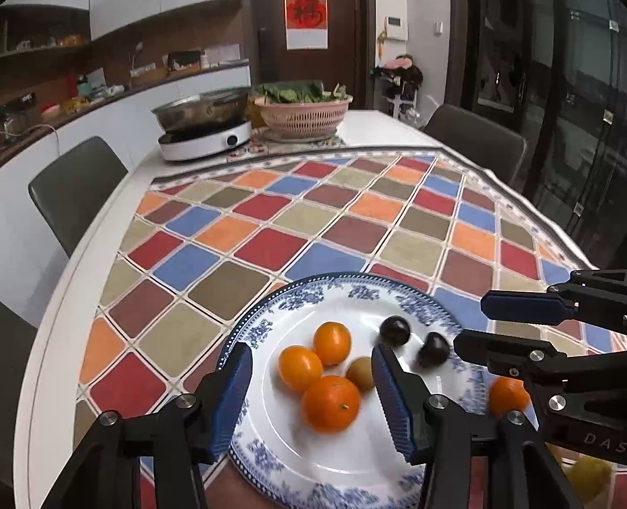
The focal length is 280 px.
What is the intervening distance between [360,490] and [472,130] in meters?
0.840

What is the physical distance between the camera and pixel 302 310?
24.8 cm

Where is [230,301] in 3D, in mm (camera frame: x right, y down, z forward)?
(-84, 46, 267)

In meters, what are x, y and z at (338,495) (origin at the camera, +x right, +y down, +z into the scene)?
(0.017, 0.151, 0.125)

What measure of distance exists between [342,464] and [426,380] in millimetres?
95

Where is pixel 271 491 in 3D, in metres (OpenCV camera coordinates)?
(-0.027, 0.148, 0.125)

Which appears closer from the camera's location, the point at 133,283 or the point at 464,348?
the point at 464,348

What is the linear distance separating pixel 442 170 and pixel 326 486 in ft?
1.917

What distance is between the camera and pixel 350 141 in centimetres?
66.0

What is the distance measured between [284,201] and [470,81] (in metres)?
1.828

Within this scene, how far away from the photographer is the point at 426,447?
5.9 cm

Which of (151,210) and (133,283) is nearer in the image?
(133,283)

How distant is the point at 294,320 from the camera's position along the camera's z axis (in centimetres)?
24.1

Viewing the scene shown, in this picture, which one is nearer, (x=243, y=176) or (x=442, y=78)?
(x=243, y=176)

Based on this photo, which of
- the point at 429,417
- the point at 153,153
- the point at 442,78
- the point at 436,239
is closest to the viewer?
the point at 429,417

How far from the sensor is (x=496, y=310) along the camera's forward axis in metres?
0.137

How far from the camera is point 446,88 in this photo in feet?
4.800

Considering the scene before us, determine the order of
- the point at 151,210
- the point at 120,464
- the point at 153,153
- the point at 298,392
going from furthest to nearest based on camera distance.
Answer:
1. the point at 153,153
2. the point at 151,210
3. the point at 298,392
4. the point at 120,464

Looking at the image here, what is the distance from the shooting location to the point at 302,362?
0.185 meters

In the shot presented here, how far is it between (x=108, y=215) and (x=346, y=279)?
18.80 inches

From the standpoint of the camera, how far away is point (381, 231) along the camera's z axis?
0.354m

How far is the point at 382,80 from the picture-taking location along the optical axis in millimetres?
1787

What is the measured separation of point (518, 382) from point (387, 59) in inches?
93.44
